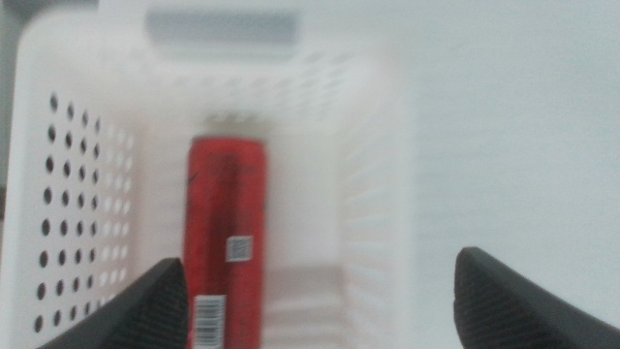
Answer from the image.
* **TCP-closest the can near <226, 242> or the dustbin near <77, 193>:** The can.
